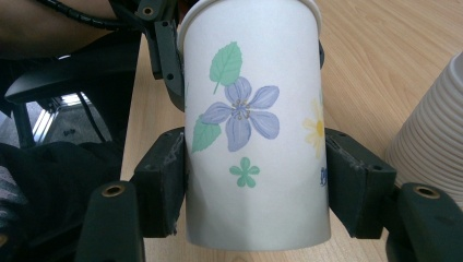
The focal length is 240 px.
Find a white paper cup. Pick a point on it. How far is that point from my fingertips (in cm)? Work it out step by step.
Where the fingertips would meet: pixel (249, 144), depth ≈ 11.2 cm
White paper cup: pixel (258, 191), depth ≈ 6.9 cm
Forward = object depth − fingertip depth = 6.9 − 11.2 = -4.3 cm
Right of the fingertips ≈ -0.1 cm
Down from the fingertips ≈ 1.1 cm
Straight-line distance = √(forward² + right² + down²) = √((-4.3)² + (-0.1)² + 1.1²) = 4.4 cm
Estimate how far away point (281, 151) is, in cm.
7.2
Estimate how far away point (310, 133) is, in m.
0.077
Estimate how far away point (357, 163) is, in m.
0.070
